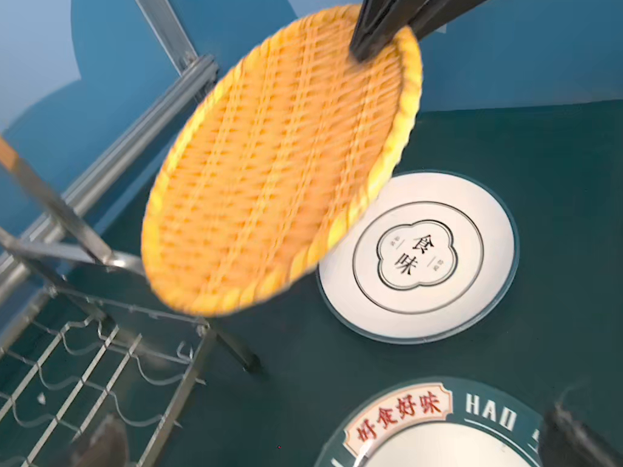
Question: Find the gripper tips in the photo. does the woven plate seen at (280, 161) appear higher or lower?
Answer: higher

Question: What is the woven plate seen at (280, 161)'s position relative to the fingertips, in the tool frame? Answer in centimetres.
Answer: 2 centimeters to the left, then 0 centimeters up, then 14 centimeters forward

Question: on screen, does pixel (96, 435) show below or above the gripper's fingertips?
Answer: below

